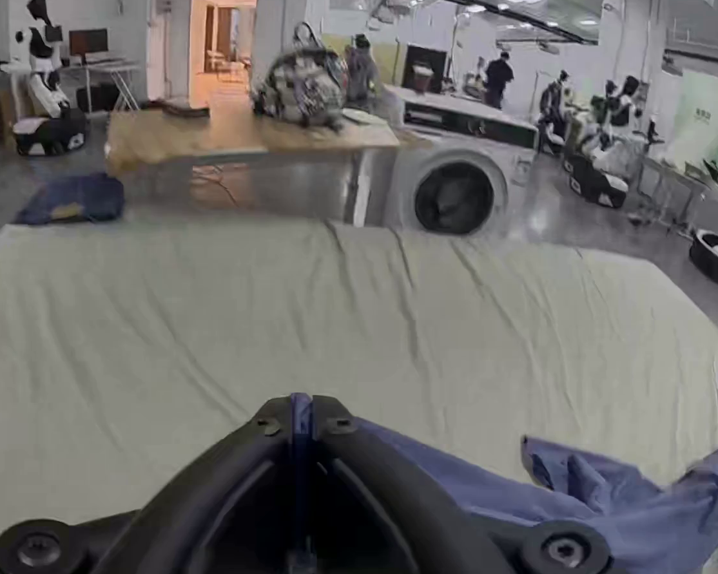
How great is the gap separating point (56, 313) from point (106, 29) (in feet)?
18.51

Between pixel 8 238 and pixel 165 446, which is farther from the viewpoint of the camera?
pixel 8 238

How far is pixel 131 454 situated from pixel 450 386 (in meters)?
0.44

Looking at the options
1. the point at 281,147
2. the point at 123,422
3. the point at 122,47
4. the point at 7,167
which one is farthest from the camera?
the point at 122,47

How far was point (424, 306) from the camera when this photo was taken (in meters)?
0.69

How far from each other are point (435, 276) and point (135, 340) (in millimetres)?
591

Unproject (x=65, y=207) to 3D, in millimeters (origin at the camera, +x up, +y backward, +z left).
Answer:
(169, -648, 674)

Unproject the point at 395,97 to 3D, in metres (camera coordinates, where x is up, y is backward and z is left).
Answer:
(0.735, -1.315, -0.164)

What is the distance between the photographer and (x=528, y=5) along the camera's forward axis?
5.71m

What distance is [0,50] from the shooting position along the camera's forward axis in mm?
2146

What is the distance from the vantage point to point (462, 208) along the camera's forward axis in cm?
155.5

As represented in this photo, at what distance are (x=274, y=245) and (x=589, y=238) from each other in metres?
3.15

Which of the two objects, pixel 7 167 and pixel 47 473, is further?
pixel 7 167

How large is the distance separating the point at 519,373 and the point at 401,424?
0.24 metres

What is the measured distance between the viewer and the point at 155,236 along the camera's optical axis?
2.281 ft

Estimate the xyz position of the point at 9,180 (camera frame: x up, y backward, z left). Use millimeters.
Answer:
(794, -1976, 2843)

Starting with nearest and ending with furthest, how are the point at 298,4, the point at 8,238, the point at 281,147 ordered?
the point at 8,238 < the point at 281,147 < the point at 298,4

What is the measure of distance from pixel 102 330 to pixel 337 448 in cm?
52.9

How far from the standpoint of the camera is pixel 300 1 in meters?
4.58

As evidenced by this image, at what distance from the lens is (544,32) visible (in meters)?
5.93

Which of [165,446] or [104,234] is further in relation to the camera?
[104,234]

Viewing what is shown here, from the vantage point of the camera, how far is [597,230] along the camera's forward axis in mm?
3139

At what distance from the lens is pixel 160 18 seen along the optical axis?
413.3cm
